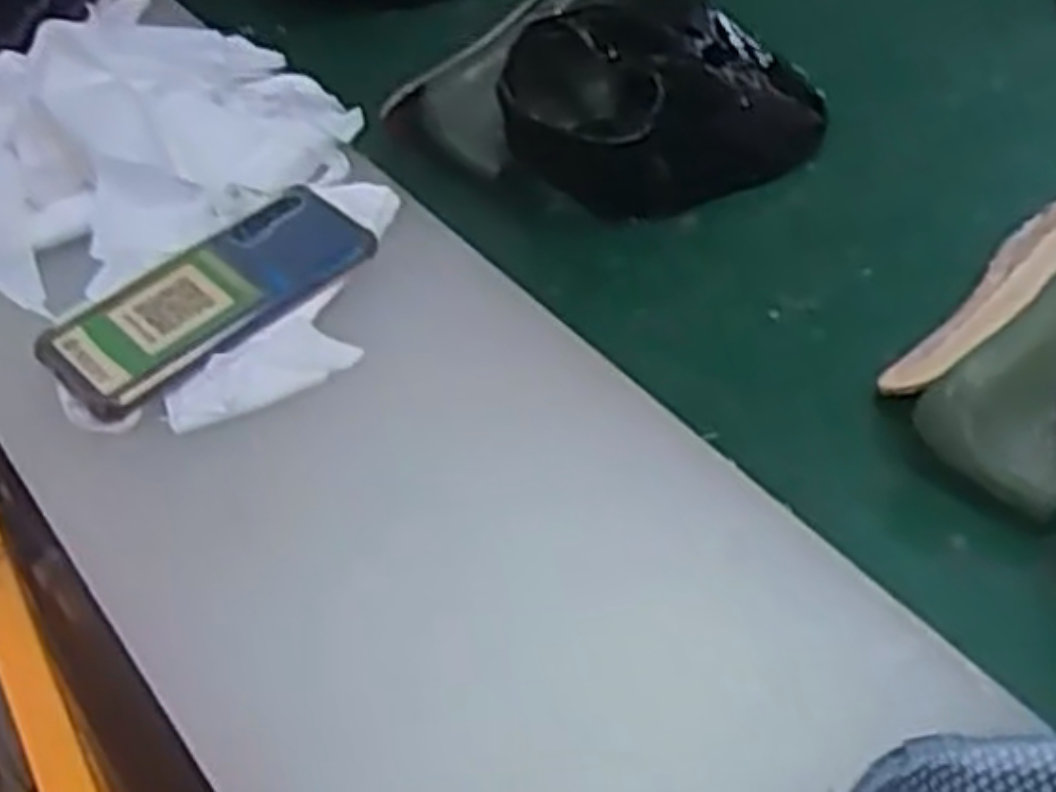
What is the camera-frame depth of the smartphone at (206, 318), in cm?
66.9
